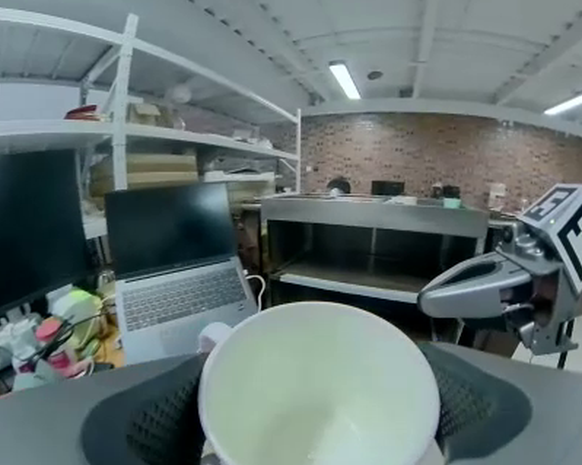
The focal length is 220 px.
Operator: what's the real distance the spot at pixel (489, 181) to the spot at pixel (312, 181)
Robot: That's roughly 325.8 centimetres.
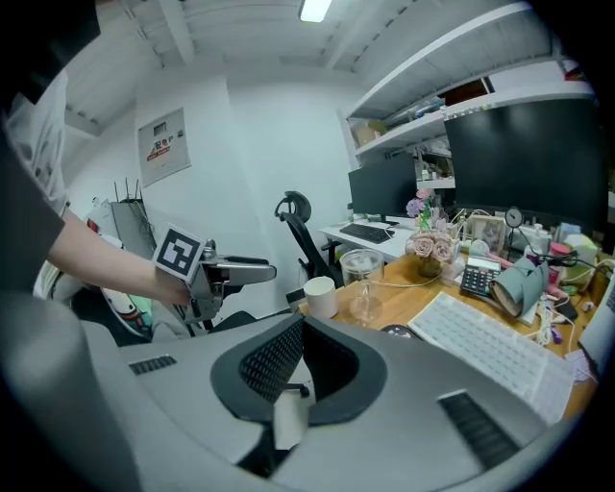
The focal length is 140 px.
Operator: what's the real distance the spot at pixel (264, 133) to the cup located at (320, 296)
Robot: That's roughly 134.7 centimetres.
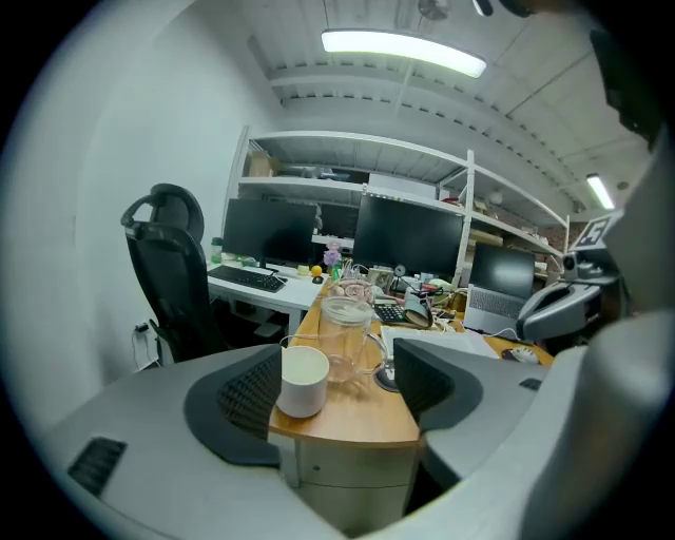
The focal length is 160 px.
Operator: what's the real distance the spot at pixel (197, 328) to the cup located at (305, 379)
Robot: That's roughly 36.6 centimetres.
